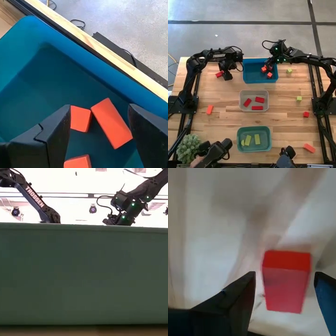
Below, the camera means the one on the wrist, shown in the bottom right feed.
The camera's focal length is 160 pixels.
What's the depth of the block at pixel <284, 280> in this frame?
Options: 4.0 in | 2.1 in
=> 4.0 in
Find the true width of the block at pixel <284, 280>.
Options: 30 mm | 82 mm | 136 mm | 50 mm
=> 30 mm
